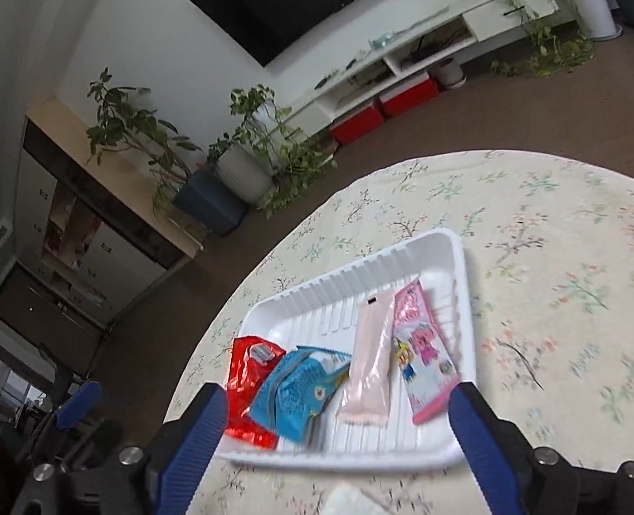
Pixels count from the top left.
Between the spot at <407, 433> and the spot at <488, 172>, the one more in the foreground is the spot at <407, 433>.
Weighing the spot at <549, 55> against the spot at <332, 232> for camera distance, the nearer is the spot at <332, 232>.
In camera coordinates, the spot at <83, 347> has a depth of 424.2 centimeters.
